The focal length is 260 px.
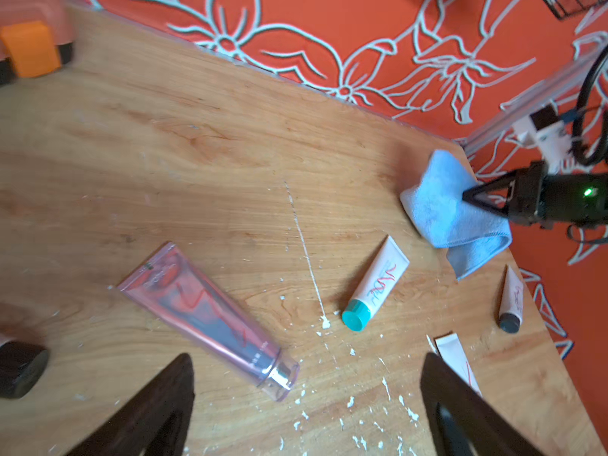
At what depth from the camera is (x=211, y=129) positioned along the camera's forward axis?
316 mm

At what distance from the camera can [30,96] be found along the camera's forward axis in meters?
0.23

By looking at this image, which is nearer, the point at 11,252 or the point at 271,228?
the point at 11,252

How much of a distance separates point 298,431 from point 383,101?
1.852 ft

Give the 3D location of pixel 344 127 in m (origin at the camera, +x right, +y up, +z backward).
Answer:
(0.075, 0.172, -0.463)

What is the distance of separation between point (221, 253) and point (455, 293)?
388 millimetres

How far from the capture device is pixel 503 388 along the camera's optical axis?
0.40 metres

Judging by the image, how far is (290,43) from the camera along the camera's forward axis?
0.41 metres

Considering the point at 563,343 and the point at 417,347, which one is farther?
the point at 563,343

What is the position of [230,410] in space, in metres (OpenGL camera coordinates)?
(-0.061, -0.142, -0.216)

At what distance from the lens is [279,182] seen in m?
0.34

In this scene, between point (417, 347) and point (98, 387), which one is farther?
point (417, 347)

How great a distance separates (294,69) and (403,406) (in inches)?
19.65

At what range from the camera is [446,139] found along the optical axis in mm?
694

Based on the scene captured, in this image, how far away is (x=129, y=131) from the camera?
262 mm

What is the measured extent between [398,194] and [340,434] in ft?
1.15

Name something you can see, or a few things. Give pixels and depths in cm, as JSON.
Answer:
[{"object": "teal tube", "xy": [378, 284], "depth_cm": 31.8}, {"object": "pink tube", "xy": [210, 315], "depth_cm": 21.7}]

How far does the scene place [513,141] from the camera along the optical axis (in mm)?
669
